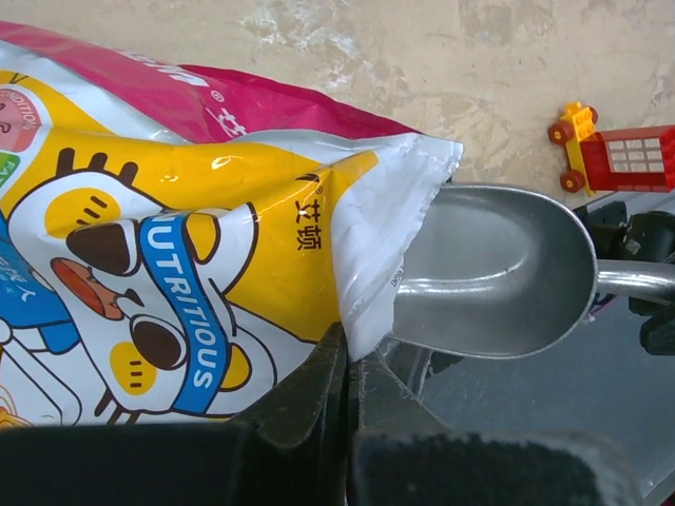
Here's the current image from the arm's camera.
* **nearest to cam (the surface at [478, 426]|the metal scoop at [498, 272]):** metal scoop at [498, 272]
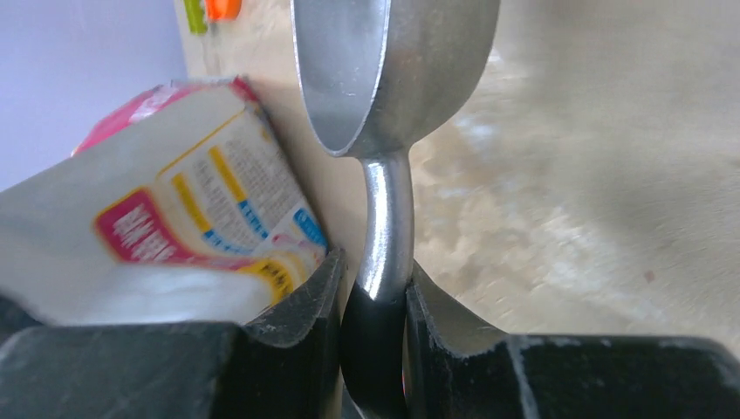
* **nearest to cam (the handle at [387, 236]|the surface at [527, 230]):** handle at [387, 236]
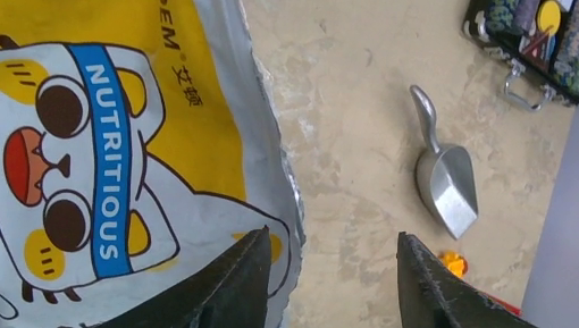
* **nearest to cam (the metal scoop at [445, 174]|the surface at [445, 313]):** surface at [445, 313]
